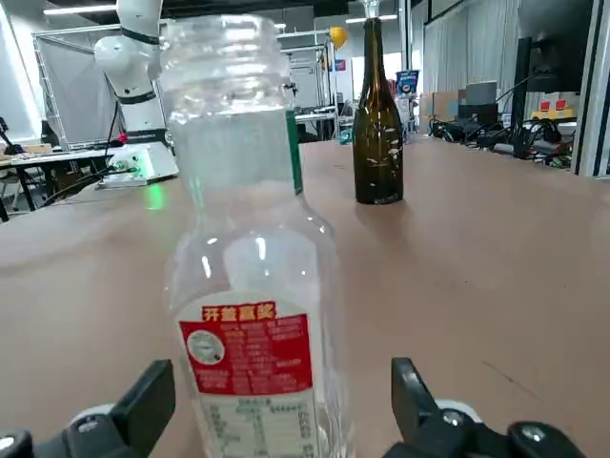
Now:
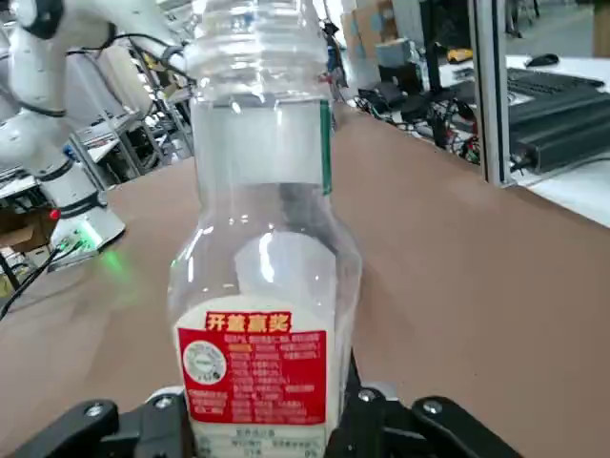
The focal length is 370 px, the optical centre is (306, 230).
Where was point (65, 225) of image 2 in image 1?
[127, 149]
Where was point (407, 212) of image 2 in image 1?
[478, 187]
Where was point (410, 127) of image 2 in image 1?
[485, 148]
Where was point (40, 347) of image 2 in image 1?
[67, 224]
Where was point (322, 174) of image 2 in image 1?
moved
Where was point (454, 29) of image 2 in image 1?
[549, 71]
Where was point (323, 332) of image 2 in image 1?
moved
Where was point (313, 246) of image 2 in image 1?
moved
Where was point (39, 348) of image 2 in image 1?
[66, 225]
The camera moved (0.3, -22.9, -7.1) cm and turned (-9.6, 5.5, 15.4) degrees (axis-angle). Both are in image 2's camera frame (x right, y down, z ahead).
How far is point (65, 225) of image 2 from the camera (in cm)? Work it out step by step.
Same point in image 1: (127, 149)
Lens distortion: small
With the camera's turn undone = (127, 149) rotated by (9.6, -5.5, -15.4) degrees = (46, 137)
Shift in y = 137 − 225 = -88 px
Pixels from centre = 137 − 230 = -93 px
Depth = (focal length × move down − pixels from centre × move ahead) / shift = (370 × (-22.9) − (-93) × (-7.1)) / (-88) = (-8473 − 660.3) / (-88) = -9133.3 / (-88) = 103.8 cm
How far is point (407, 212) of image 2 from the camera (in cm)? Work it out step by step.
Same point in image 1: (478, 187)
Lens distortion: small
With the camera's turn undone = (478, 187) rotated by (9.6, -5.5, -15.4) degrees = (418, 85)
Shift in y = 85 − 212 = -127 px
Pixels from centre = 85 − 230 = -145 px
Depth = (focal length × move down − pixels from centre × move ahead) / shift = (370 × (-22.9) − (-145) × (-7.1)) / (-127) = (-8473 − 1029.5) / (-127) = -9502.5 / (-127) = 74.8 cm
